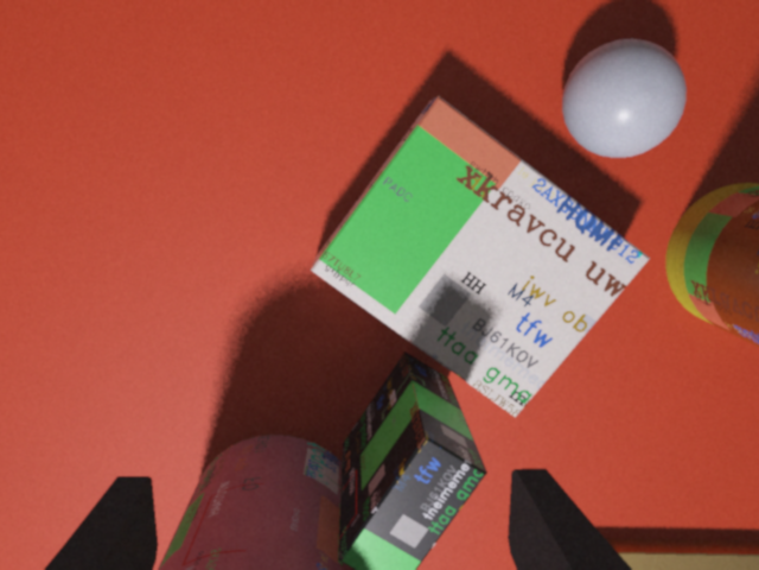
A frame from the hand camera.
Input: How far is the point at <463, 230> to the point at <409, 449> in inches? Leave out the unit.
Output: 3.2
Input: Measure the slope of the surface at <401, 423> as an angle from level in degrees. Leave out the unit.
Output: 90
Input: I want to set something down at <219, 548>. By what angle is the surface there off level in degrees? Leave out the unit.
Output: 90
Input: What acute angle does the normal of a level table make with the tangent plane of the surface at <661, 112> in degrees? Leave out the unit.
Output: 66
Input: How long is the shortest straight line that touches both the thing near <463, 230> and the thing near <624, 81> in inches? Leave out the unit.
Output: 0.7
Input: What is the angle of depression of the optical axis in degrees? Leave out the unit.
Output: 78
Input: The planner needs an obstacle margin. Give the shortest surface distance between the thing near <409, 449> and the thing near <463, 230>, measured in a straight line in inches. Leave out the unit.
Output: 0.3
